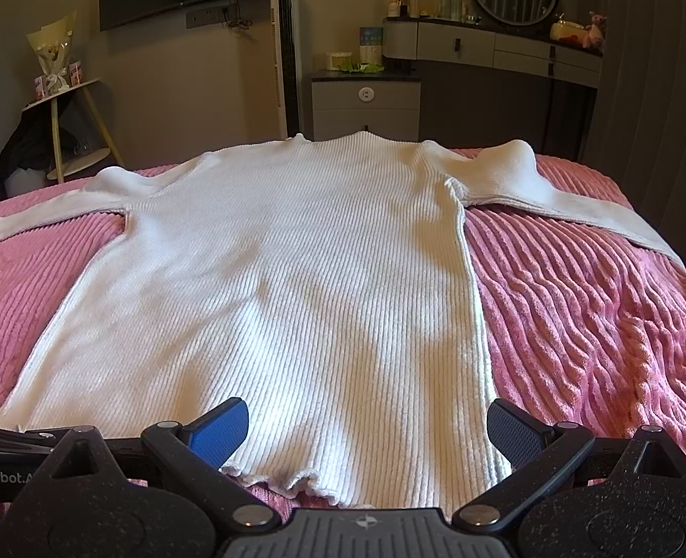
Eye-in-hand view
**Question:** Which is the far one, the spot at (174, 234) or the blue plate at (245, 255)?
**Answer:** I'd need a view that shows the blue plate, and this one doesn't.

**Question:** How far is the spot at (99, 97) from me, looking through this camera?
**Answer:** Somewhere near 1.68 m.

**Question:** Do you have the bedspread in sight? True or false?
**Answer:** True.

